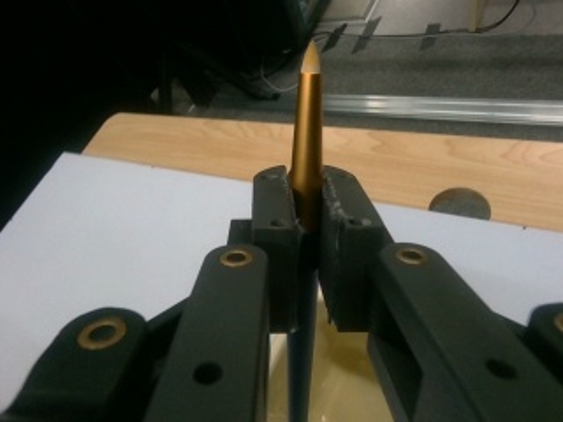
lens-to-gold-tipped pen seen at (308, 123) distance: 10.5 centimetres.
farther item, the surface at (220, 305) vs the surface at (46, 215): The surface at (46, 215).
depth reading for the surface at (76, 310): 39.9 centimetres.
